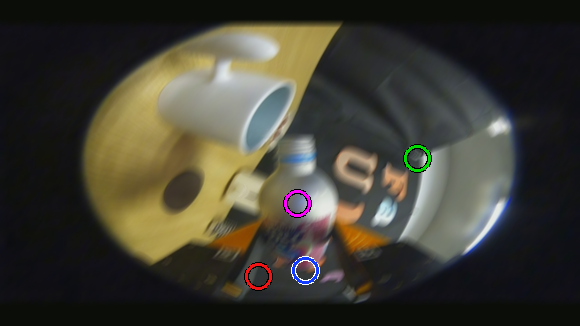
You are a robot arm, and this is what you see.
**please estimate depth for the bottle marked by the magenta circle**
Roughly 9.3 cm.

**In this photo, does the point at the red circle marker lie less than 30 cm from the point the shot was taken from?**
no

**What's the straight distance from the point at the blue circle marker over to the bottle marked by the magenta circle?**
Roughly 92.6 cm in a straight line.

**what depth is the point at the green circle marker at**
About 102.4 cm from the camera.

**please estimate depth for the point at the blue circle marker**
The depth is 70.6 cm.

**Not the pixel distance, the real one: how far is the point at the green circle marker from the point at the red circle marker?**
Looks like 165.5 cm.

